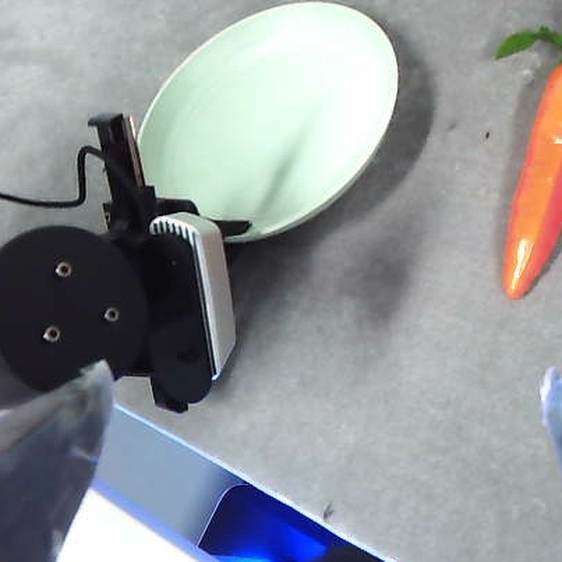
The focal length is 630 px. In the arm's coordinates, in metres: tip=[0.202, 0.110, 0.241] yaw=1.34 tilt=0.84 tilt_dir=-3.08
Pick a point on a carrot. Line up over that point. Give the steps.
Carrot: pixel (559, 169)
Where the gripper would land: (461, 487)
Gap right in the picture ≈ 0.070 m
Gap up in the picture ≈ 0.162 m
Picture right, in the arm's axes = (cos(yaw), sin(yaw)) = (cos(1.34), sin(1.34)) = (0.229, 0.973)
Picture up, in the arm's axes = (-sin(yaw), cos(yaw)) = (-0.973, 0.229)
Move = gap right · picture right + gap up · picture up = 0.070 · (0.229, 0.973) + 0.162 · (-0.973, 0.229) = (-0.142, 0.105) m
New position = tip + move = (0.202, 0.110) + (-0.142, 0.105) = (0.060, 0.215) m
Distance to move = √((-0.142)² + 0.105²) = 0.177 m
Lined up before moving (within 0.02 m)? 0.177 ≥ 0.02, so no
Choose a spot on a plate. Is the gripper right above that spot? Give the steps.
Plate: pixel (279, 105)
Where the gripper would land: (461, 487)
Gap right in the picture ≈ -0.114 m
Gap up in the picture ≈ 0.269 m
Picture right, in the arm's axes = (cos(yaw), sin(yaw)) = (cos(1.34), sin(1.34)) = (0.229, 0.973)
Picture up, in the arm's axes = (-sin(yaw), cos(yaw)) = (-0.973, 0.229)
Move = gap right · picture right + gap up · picture up = -0.114 · (0.229, 0.973) + 0.269 · (-0.973, 0.229) = (-0.288, -0.049) m
New position = tip + move = (0.202, 0.110) + (-0.288, -0.049) = (-0.086, 0.061) m
Distance to move = √((-0.288)² + (-0.049)²) = 0.292 m
Lined up (within 0.02 m)? 0.292 ≥ 0.02, so no
